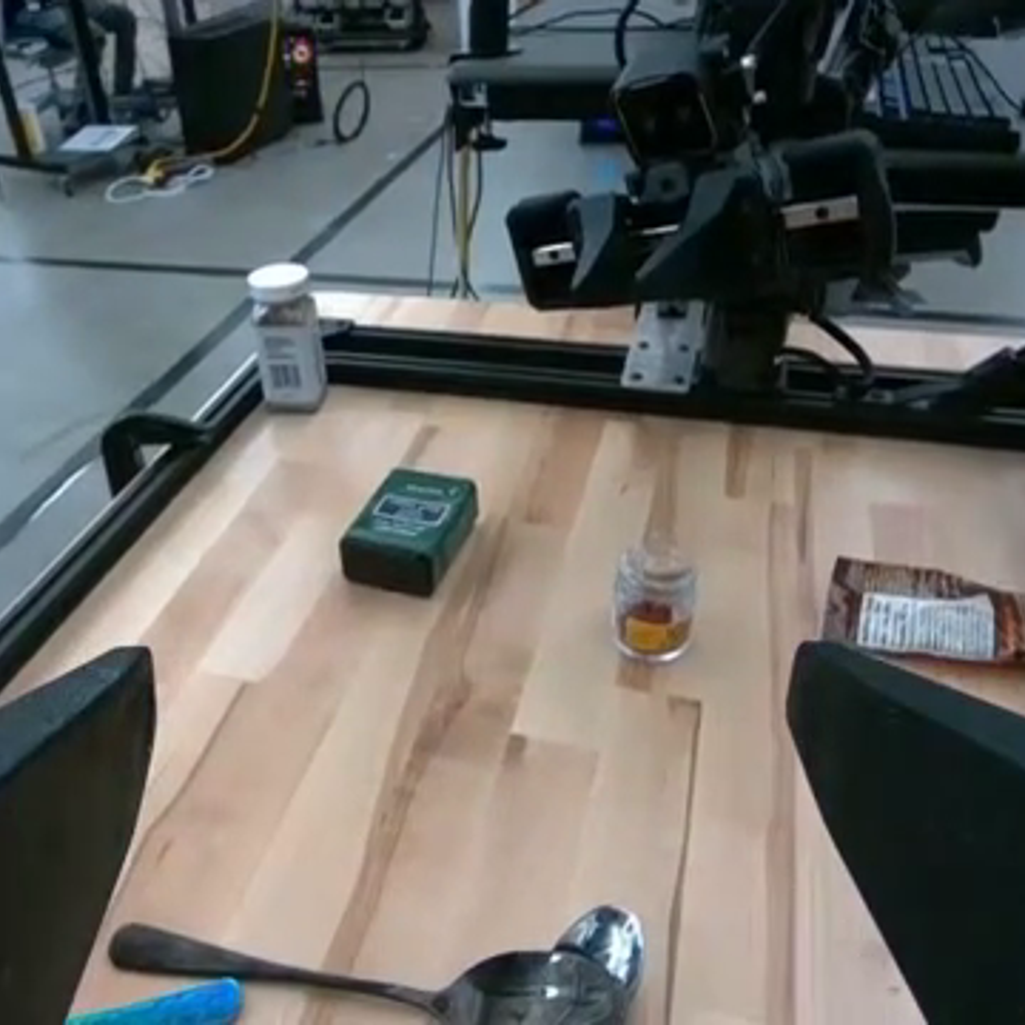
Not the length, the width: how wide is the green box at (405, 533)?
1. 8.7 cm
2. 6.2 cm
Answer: 2. 6.2 cm
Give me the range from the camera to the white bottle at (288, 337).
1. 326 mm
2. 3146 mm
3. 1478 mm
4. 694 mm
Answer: 4. 694 mm
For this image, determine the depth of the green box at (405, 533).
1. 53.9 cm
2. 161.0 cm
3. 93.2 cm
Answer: 1. 53.9 cm
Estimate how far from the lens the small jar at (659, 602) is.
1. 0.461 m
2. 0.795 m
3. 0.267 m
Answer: 1. 0.461 m
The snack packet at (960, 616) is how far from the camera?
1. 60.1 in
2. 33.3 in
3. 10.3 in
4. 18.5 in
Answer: 4. 18.5 in
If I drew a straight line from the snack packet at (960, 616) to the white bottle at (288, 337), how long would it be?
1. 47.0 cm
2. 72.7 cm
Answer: 1. 47.0 cm
